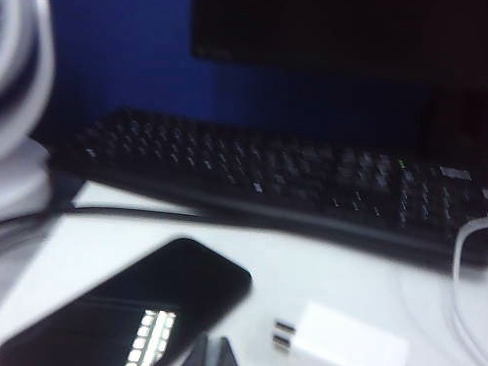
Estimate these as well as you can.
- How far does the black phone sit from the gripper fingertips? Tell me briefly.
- My estimate: 8.5 in.
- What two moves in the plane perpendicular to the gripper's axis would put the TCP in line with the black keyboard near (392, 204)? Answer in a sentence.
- It's 5.3 in right and 6.3 in down.
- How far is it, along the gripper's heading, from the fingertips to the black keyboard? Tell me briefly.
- Roughly 11.4 in.
